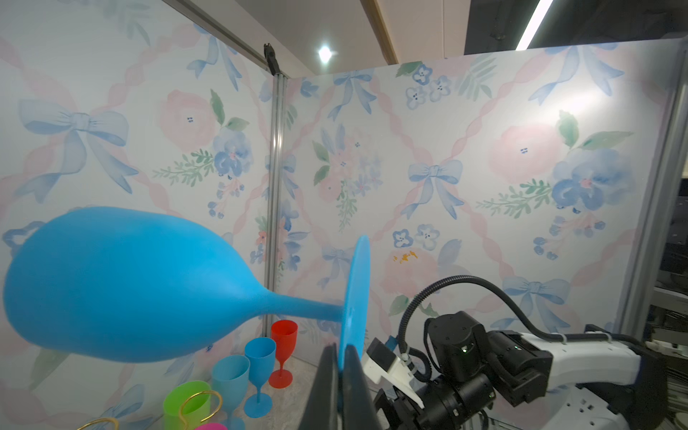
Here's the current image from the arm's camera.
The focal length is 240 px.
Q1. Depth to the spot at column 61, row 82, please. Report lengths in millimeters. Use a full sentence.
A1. The estimated depth of the spot at column 61, row 82 from the camera is 420 mm.

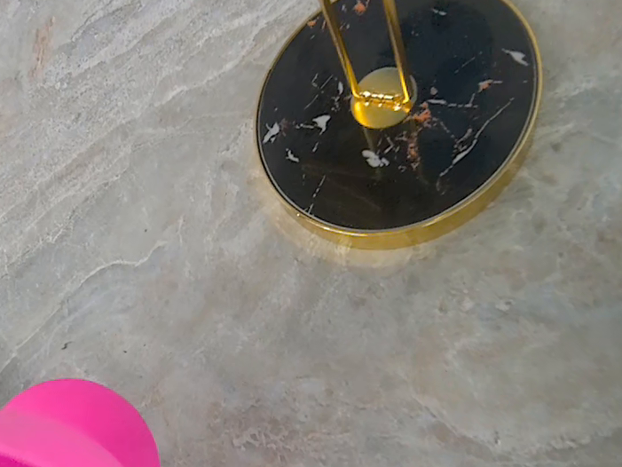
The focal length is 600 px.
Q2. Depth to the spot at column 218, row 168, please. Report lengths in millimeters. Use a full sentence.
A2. The estimated depth of the spot at column 218, row 168 from the camera is 403 mm.

